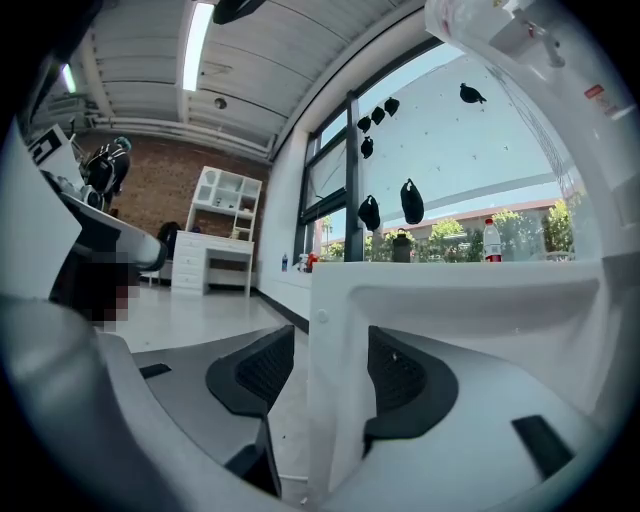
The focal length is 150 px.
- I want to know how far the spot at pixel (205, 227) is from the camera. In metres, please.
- Around 1.993 m.
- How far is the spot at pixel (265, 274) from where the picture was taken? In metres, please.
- Around 1.870 m.
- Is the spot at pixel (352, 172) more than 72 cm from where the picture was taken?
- Yes.
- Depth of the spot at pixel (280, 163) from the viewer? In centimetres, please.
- Around 218.6 cm.
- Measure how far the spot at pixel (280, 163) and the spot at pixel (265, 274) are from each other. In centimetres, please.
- Around 178.2 cm.
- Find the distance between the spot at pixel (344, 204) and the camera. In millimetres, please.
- Around 1248 mm.
